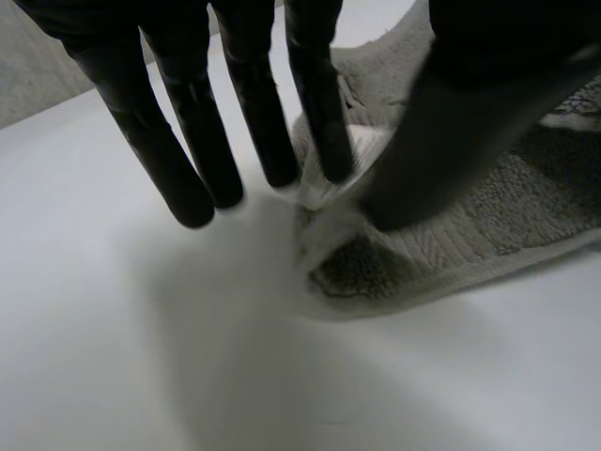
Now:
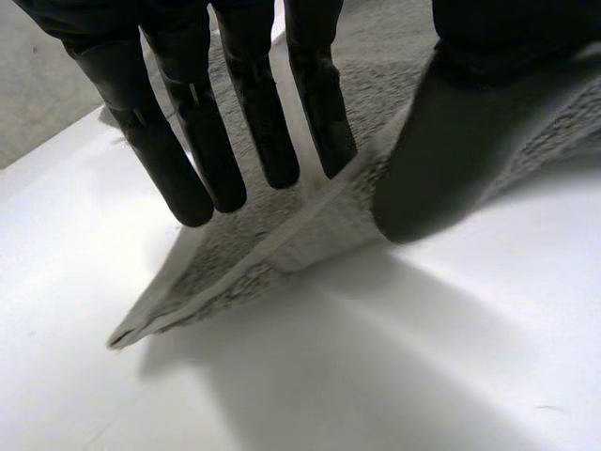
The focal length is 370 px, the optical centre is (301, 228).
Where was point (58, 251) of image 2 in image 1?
out of view
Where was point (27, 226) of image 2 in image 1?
out of view
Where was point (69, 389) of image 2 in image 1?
out of view
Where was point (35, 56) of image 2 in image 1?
out of view
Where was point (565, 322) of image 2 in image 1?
out of view
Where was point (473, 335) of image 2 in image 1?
out of view
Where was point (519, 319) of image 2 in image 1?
out of view
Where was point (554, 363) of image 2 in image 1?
out of view
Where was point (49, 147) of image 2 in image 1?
out of view
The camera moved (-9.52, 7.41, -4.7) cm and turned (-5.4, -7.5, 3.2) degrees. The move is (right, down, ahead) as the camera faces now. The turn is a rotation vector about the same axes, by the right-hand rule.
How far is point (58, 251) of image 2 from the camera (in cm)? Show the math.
In image 1: out of view, so can't triangulate
Depth by eye ~ 26.0 cm
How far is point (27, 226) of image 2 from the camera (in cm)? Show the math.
In image 1: out of view, so can't triangulate
Depth by eye ~ 31.5 cm
